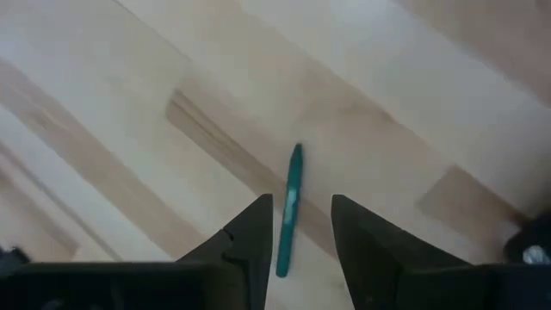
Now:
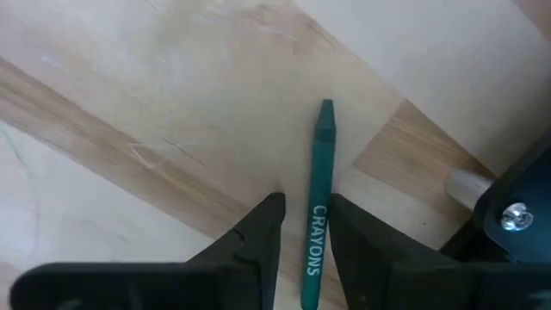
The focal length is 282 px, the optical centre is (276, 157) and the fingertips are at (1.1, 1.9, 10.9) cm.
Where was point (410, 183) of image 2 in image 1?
[460, 224]
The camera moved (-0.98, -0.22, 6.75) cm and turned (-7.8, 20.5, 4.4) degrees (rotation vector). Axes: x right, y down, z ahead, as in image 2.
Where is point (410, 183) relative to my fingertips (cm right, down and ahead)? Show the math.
Match in image 1: (460, 224)
Lens distortion: small
With the camera's turn undone = (460, 224) rotated by (7.8, -20.5, -4.4) degrees = (340, 169)
Shift in x = 340 - 410 = -70 px
Pixels from centre = 340 - 276 = 64 px
Depth = (focal length * move right - pixels from centre * move ahead) / shift = (282 * (-0.98) - 64 * 6.75) / (-70) = (-276.36 - 432) / (-70) = -708.36 / (-70) = 10.1 cm
Right of the camera = (x - centre x) * depth / focal length = (410 - 276) * 10.1 / 282 = 4.8 cm
Down from the camera = (y - centre y) * depth / focal length = (183 - 157) * 10.1 / 282 = 0.9 cm
From the fingertips = (right, down, depth) - fingertips = (4.8, 0.9, 10.1) - (1.1, 1.9, 10.9) = (3.7, -1.0, -0.8) cm
Between the fingers? maybe
